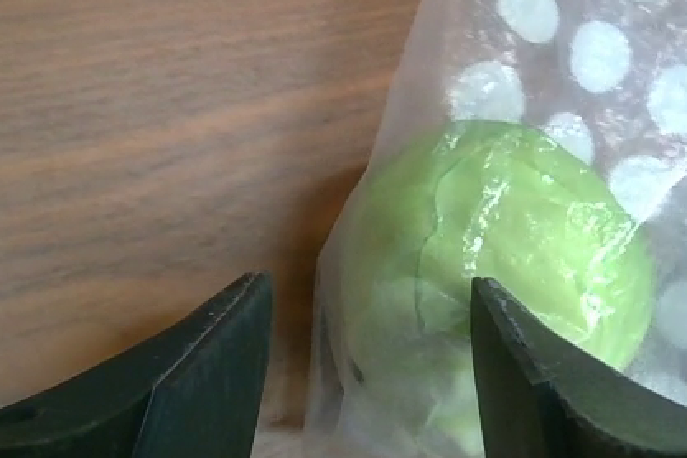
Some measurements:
* **distance, fingertips to the green fruit @ column 481, row 198:** 4 cm.
